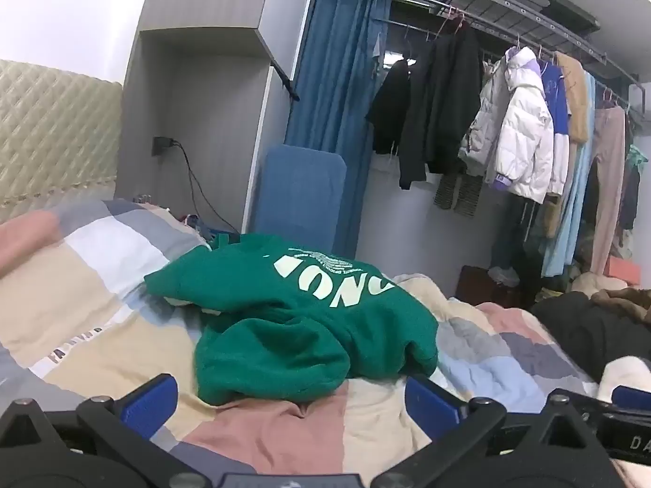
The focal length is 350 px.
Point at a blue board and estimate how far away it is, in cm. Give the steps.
Position in the image: (300, 192)
Endpoints: (256, 189), (340, 204)
Apparent size = √((340 - 256)² + (204 - 189)²) = 85 px
Physical size ≈ 42.9 cm
Distance = focal length × physical size / apparent size = 350 × 42.9 / 85 = 176.6 cm
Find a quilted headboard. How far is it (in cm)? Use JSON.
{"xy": [5, 141], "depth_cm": 63.3}
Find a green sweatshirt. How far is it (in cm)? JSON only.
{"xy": [293, 325], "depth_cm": 54.6}
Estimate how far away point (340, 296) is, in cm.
70.8
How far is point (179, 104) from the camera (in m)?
1.577
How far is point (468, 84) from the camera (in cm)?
116.8
